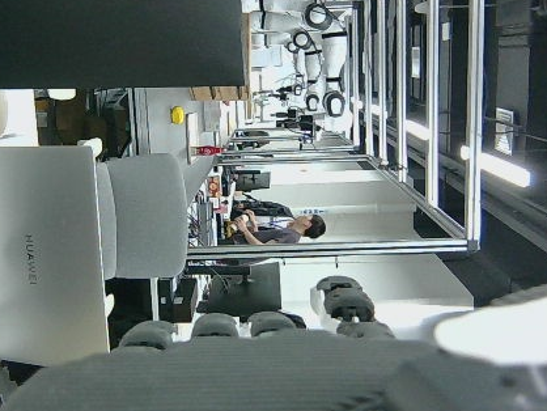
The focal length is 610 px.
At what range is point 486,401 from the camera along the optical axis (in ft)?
0.26

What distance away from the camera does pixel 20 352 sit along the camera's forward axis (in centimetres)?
83.7

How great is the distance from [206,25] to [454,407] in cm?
64.8

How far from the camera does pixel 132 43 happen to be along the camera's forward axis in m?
0.69

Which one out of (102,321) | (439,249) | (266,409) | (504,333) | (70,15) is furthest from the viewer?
(439,249)

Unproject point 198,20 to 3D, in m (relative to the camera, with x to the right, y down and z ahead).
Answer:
(-0.084, -0.208, 0.671)

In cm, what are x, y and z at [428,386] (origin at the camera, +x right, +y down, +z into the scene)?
(2.0, 2.4, 8.3)

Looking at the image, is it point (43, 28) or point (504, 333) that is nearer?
point (504, 333)

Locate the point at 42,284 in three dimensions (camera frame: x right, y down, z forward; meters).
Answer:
(-0.314, 0.108, 0.810)

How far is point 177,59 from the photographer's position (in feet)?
2.34

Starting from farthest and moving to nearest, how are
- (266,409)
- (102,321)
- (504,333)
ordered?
(102,321), (504,333), (266,409)

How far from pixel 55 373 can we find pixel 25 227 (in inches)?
29.73

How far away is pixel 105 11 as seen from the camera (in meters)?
0.66

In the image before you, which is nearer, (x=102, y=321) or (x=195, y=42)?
(x=195, y=42)

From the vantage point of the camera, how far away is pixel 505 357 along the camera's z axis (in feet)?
0.34

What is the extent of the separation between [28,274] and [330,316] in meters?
0.69

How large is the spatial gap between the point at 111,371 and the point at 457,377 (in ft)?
0.18

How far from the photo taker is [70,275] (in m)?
0.80

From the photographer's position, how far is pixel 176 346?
11.3 centimetres

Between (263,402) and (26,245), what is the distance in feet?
2.57

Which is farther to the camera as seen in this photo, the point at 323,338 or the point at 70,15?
the point at 70,15

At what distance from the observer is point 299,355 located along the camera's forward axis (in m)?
0.10

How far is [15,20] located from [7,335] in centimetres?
43.2
